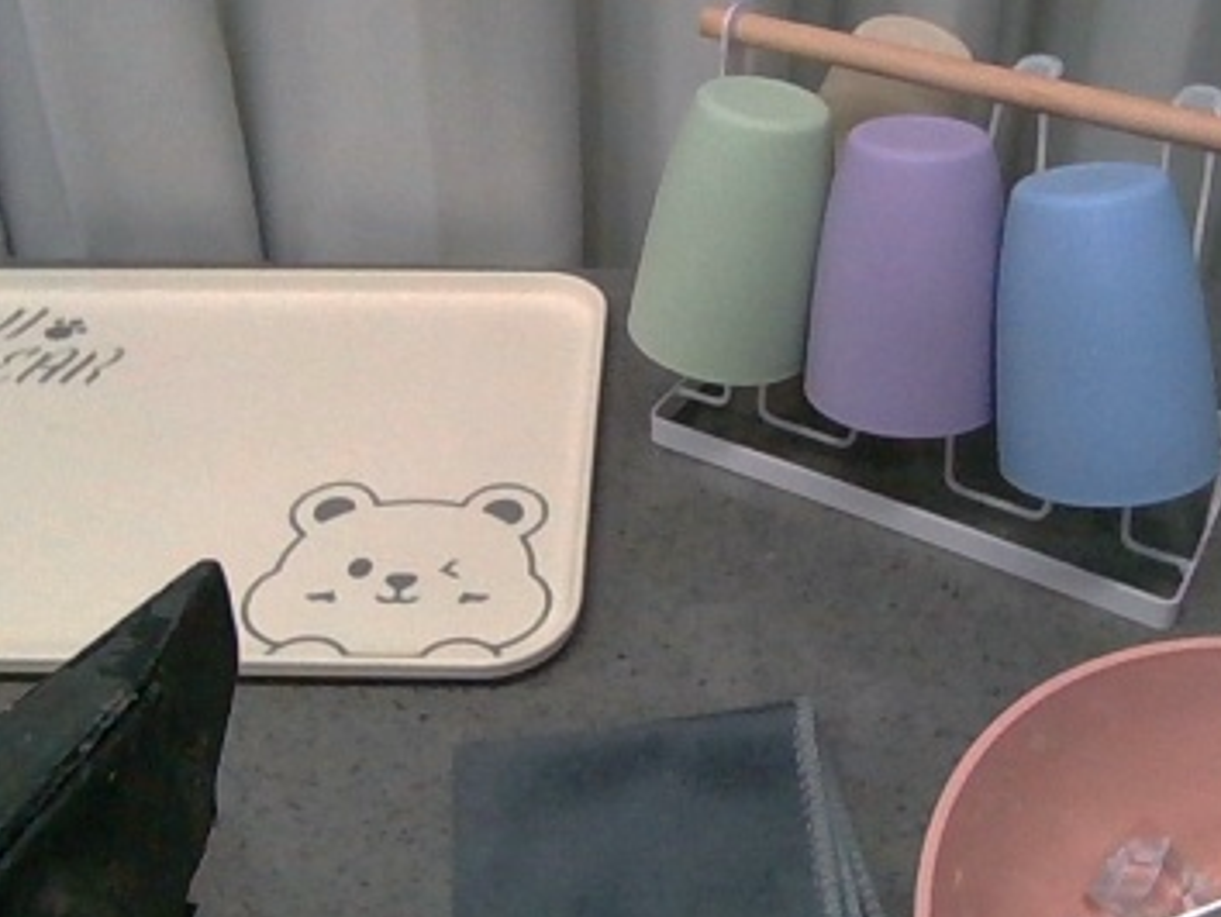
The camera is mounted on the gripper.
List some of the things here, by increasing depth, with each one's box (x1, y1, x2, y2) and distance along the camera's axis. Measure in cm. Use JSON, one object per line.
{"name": "purple cup", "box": [804, 114, 1004, 438], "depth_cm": 49.5}
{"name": "green cup", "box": [628, 76, 831, 386], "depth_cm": 53.4}

